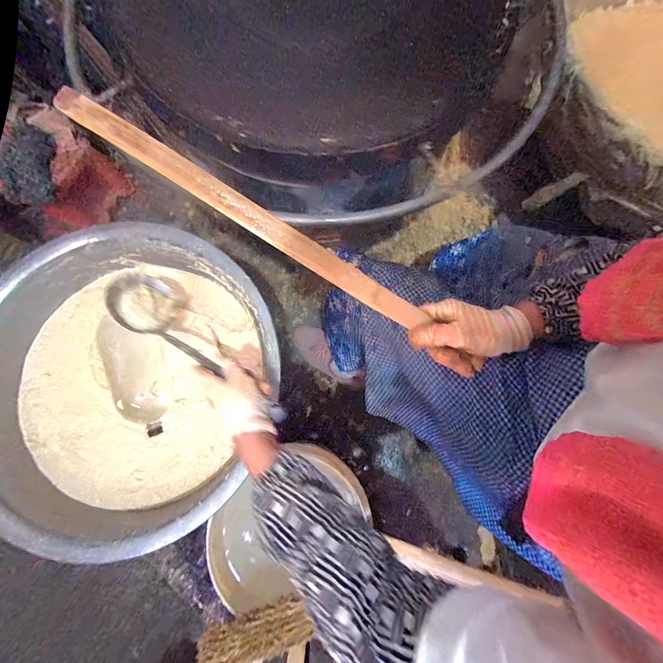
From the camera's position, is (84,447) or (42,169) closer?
(84,447)

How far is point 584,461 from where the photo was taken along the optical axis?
0.174 metres

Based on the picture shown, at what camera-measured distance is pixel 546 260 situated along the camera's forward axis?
1.769 feet

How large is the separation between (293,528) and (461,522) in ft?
2.397

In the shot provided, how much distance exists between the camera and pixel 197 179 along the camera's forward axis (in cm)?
31.1

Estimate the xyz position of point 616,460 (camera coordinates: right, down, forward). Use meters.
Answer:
(0.146, 0.066, 0.163)

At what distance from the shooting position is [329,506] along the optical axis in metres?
0.312

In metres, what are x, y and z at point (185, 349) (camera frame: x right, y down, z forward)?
(-0.227, 0.028, 0.494)

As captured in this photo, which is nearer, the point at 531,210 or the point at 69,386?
the point at 69,386

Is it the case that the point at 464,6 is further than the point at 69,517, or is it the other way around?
the point at 464,6

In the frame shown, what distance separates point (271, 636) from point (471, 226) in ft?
3.579

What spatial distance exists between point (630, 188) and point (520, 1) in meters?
0.398

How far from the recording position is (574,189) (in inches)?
26.51

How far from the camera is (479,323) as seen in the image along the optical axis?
1.184ft

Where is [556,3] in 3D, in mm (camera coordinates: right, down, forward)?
(396, -577, 559)

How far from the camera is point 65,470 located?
0.569 metres

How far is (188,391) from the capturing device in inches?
24.08

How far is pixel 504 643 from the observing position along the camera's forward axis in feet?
0.576

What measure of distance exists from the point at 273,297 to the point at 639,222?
86.3cm

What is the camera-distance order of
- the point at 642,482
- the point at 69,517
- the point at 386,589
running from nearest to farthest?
the point at 642,482 → the point at 386,589 → the point at 69,517

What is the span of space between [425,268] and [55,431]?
3.190 feet

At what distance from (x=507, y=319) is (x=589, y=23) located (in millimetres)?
976

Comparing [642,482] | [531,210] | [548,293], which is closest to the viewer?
[642,482]
